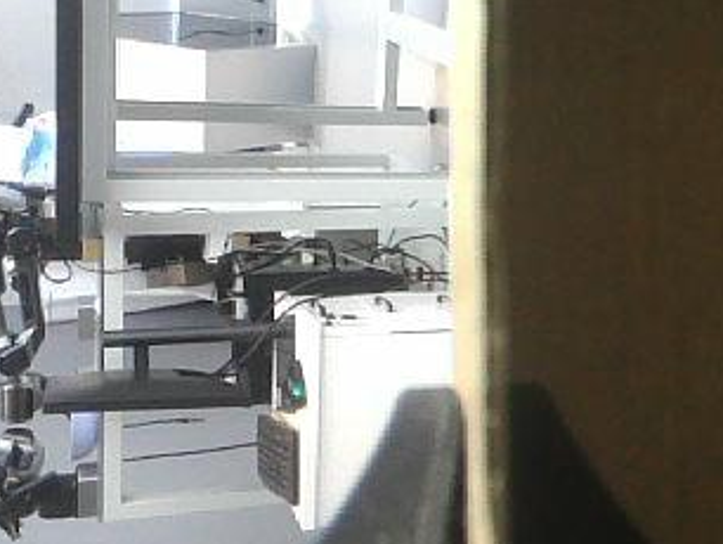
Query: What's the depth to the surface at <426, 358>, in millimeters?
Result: 2429 mm.
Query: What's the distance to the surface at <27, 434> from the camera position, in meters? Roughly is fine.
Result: 2.98 m.
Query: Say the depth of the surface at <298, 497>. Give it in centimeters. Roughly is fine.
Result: 250 cm.
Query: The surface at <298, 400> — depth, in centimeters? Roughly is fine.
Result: 250 cm.
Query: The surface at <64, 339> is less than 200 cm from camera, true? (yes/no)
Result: No.
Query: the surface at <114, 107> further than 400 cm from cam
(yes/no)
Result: No.
